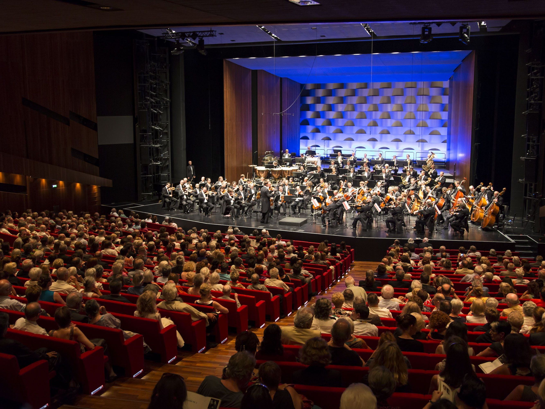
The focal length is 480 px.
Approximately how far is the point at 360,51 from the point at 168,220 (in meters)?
9.24

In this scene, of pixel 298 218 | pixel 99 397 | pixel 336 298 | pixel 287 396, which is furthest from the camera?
pixel 298 218

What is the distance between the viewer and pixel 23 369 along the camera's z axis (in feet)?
11.0

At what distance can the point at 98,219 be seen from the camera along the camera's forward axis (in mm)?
11125

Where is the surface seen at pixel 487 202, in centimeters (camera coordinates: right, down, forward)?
(575, -6, 1277)

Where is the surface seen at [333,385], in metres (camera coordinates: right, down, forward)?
(0.38, 1.13, 2.97)

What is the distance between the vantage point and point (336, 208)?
13102 mm

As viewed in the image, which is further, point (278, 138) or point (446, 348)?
point (278, 138)

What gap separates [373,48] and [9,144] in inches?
479

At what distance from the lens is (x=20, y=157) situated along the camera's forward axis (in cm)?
1243

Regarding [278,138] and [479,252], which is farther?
[278,138]

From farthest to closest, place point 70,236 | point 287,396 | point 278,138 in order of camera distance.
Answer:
point 278,138 > point 70,236 > point 287,396

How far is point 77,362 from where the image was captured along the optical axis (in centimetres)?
373

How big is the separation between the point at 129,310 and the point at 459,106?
17.4m

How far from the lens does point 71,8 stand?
3.26 m

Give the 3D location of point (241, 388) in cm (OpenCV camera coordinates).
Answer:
(-19, 109, 284)

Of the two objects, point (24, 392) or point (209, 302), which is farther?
point (209, 302)

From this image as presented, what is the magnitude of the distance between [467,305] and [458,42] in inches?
509

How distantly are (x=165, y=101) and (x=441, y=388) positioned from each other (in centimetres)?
1671

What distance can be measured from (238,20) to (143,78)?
1410cm

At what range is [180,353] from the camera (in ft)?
16.4

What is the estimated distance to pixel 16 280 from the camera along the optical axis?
18.2ft

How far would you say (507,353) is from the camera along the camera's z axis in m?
3.23
